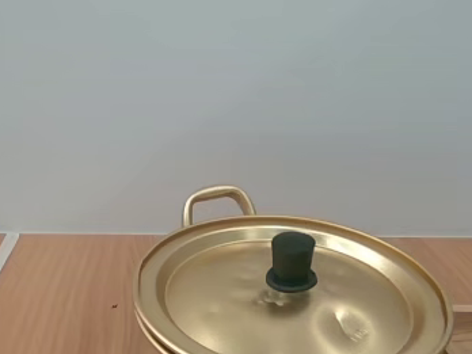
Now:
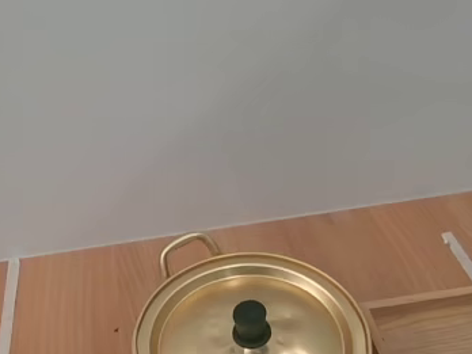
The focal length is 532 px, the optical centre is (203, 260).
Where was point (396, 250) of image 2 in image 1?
[458, 276]
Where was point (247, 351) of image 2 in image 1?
[283, 295]
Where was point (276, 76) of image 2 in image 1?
[338, 50]
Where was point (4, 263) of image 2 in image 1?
[1, 235]
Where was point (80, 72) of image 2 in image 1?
[131, 8]
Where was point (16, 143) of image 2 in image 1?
[47, 83]
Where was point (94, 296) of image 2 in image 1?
[95, 274]
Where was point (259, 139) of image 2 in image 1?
[311, 126]
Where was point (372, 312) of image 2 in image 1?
hidden
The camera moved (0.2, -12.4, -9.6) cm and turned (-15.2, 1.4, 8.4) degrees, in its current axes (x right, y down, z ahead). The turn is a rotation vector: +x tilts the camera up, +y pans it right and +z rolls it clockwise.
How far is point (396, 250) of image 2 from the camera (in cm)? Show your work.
In image 1: (458, 276)
Lens distortion: small
With the camera's turn undone = (458, 276) rotated by (15.2, -1.4, -8.4) degrees = (440, 95)
Parallax in y = 95 − 250 = -155 px
Pixels from centre = 95 − 260 = -165 px
Depth = (focal length × move down − pixels from centre × move ahead) / parallax = (532 × (-12.4) − (-165) × (-9.6)) / (-155) = (-6596.8 − 1584) / (-155) = -8180.8 / (-155) = 52.8 cm
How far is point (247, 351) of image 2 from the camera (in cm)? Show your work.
In image 1: (283, 295)
Lens distortion: small
With the camera's turn undone = (283, 295) rotated by (15.2, -1.4, -8.4) degrees = (265, 142)
Parallax in y = 142 − 351 = -209 px
Pixels from centre = 142 − 260 = -118 px
Depth = (focal length × move down − pixels from centre × move ahead) / parallax = (532 × (-12.4) − (-118) × (-9.6)) / (-209) = (-6596.8 − 1132.8) / (-209) = -7729.6 / (-209) = 37.0 cm
